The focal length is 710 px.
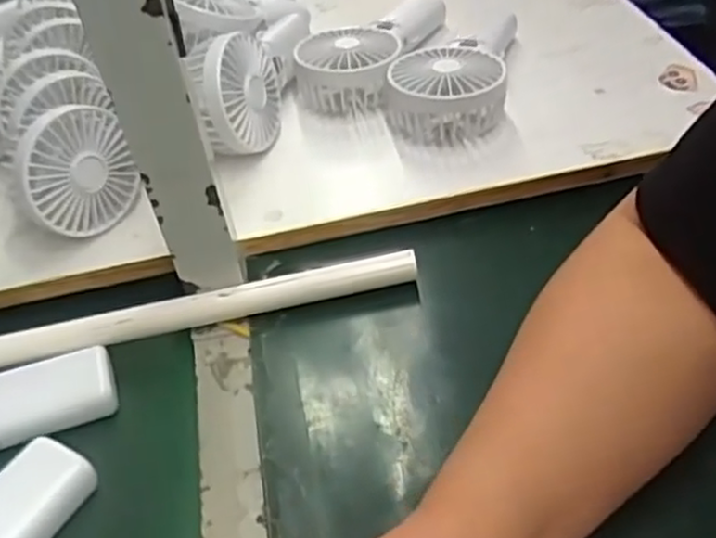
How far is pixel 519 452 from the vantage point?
0.995ft

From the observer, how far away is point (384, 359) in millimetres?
426

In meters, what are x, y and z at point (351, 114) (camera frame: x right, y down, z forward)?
(-0.006, -0.125, 0.568)

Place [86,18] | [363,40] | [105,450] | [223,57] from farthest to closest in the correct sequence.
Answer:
[363,40] > [223,57] > [105,450] > [86,18]

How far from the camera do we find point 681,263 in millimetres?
363

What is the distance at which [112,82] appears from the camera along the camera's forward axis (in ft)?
1.109

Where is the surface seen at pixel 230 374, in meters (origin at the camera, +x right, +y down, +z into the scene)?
(-0.077, 0.063, 0.432)

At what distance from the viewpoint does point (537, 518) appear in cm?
29.5

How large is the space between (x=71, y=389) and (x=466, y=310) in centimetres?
24.4

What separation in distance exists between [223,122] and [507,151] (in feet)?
0.679

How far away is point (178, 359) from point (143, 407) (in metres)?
0.035

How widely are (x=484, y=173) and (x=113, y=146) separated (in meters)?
0.258

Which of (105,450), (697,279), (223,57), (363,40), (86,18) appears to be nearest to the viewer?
(86,18)

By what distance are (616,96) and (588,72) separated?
35 millimetres

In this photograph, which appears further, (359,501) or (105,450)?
(105,450)

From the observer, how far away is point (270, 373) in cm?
42.1

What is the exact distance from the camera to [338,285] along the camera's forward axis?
17.84 inches

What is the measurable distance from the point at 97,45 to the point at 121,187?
188mm

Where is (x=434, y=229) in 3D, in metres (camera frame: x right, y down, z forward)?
(0.054, -0.028, 0.504)

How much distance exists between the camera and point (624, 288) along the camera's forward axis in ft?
1.162

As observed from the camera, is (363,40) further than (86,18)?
Yes

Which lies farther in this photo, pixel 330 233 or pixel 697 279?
pixel 330 233

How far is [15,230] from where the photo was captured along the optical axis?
50.0 centimetres
